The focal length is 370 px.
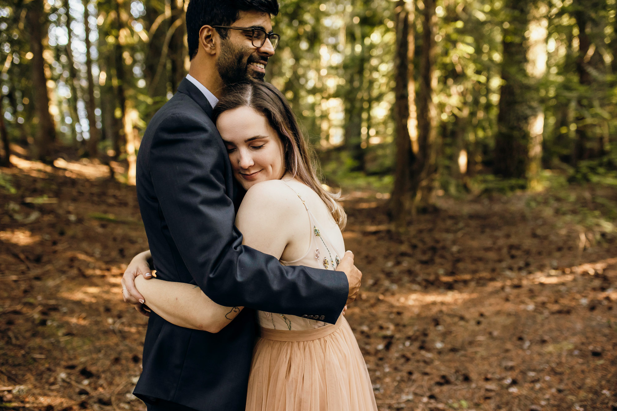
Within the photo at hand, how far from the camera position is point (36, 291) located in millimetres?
4586

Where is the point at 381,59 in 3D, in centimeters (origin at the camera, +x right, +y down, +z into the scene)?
(239, -475, 1216)

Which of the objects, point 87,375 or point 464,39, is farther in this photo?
point 464,39

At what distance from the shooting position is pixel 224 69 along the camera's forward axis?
1.68m

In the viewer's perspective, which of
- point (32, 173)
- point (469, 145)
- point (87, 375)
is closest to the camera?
point (87, 375)

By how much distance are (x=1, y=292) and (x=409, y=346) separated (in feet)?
16.0

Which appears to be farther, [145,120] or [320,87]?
[320,87]

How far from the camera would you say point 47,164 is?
1079 cm

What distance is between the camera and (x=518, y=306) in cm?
515

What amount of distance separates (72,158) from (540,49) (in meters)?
15.2

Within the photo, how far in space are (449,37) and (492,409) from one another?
688cm

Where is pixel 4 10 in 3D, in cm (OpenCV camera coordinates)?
(-747, -479, 914)

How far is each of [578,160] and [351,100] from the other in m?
7.06

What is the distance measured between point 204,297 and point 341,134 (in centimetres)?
3205

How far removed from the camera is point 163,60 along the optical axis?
19.7 ft

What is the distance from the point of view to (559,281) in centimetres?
575

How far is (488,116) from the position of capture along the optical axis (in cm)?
1101

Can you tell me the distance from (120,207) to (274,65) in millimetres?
6427

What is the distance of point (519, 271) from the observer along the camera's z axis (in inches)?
245

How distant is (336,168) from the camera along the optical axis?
60.1ft

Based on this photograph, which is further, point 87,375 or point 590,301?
point 590,301

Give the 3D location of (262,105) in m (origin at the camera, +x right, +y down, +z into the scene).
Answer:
(-0.20, -0.43, 1.62)

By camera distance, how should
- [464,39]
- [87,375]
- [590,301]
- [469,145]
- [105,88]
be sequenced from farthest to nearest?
[105,88], [469,145], [464,39], [590,301], [87,375]
